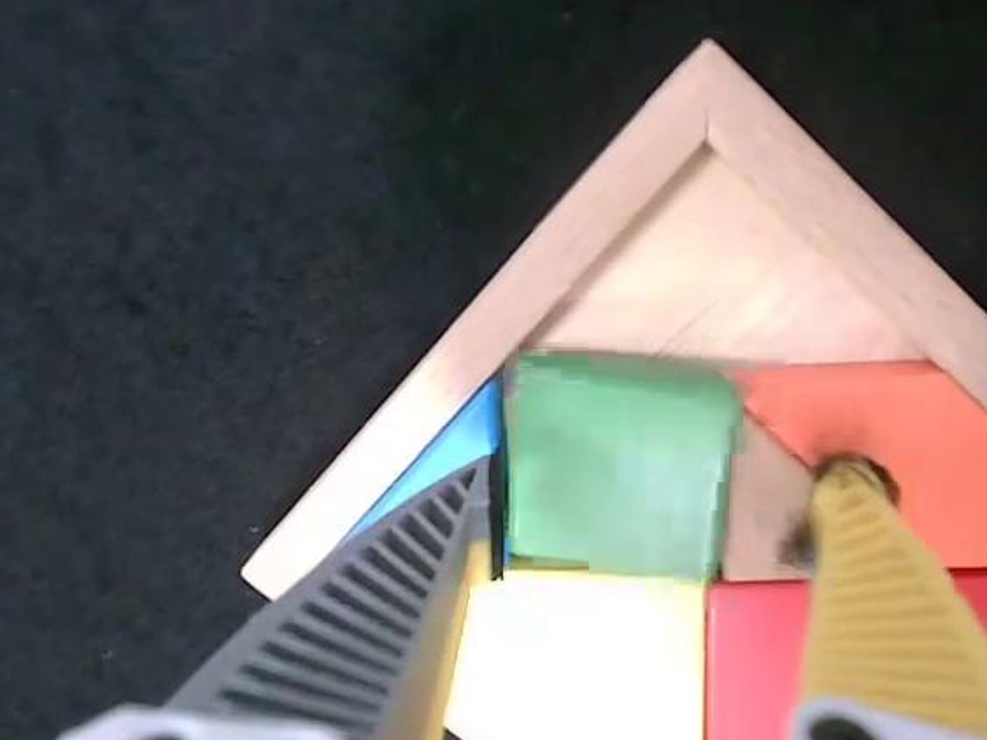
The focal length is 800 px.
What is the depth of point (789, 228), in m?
0.119
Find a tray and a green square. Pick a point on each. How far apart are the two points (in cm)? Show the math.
Tray: at (710, 107), depth ≈ 11.0 cm
Green square: at (614, 465), depth ≈ 12.8 cm
Difference across the image ≈ 5.3 cm
Depth difference = 12.8 - 11.0 = 1.8 cm
Total distance = sqrt(difference across the image^2 + depth difference^2) = sqrt(5.3^2 + 1.8^2) = 5.6 cm
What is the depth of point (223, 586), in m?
0.145
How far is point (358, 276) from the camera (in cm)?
12.5
